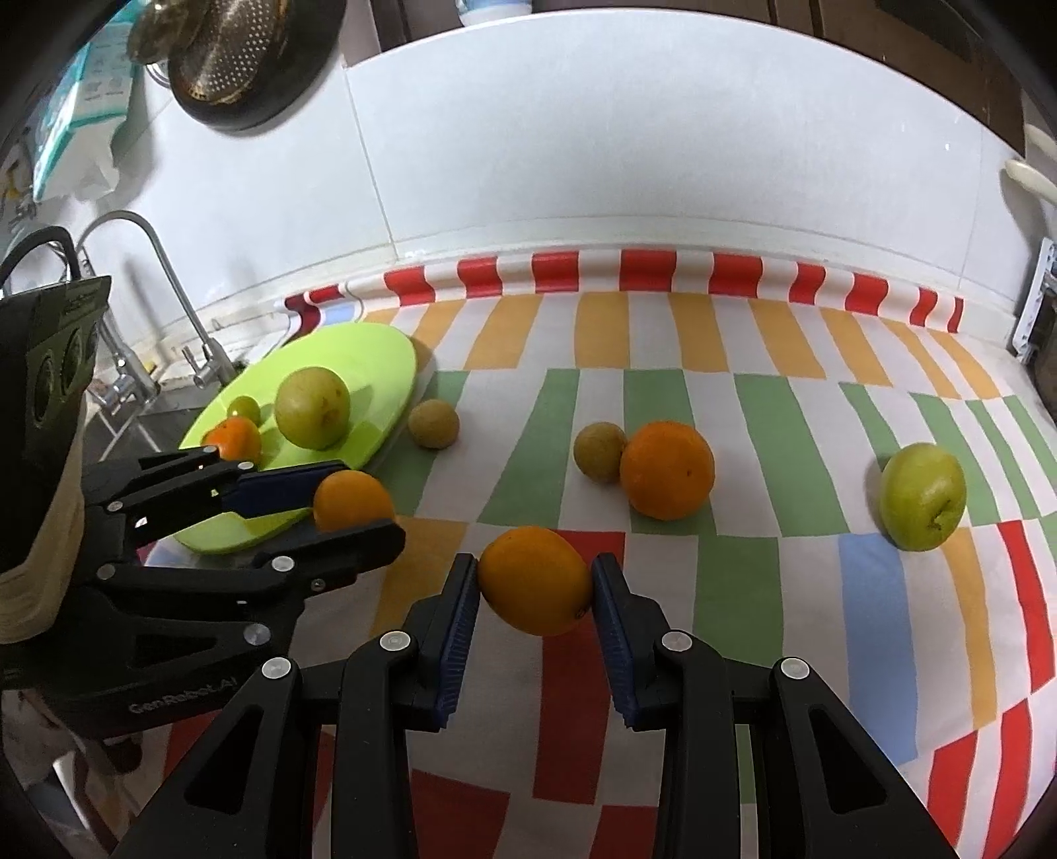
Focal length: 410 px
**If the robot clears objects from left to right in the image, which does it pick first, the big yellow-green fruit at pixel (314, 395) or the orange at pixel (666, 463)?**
the big yellow-green fruit

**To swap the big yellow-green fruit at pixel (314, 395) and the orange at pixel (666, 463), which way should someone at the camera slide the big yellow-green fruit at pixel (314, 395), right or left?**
right

